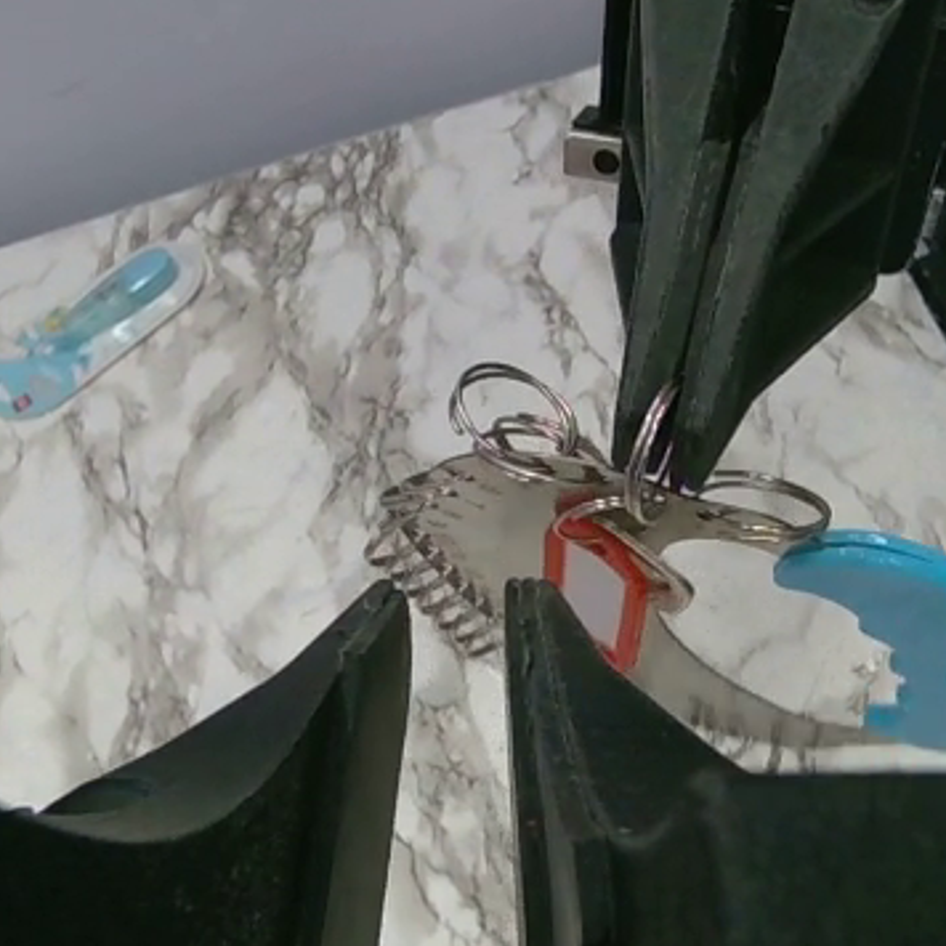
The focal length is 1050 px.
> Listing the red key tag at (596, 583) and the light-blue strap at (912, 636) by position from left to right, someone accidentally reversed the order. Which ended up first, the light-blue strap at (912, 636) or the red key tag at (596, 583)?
the light-blue strap
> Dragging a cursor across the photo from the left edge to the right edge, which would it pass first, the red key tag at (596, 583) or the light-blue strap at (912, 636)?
the red key tag
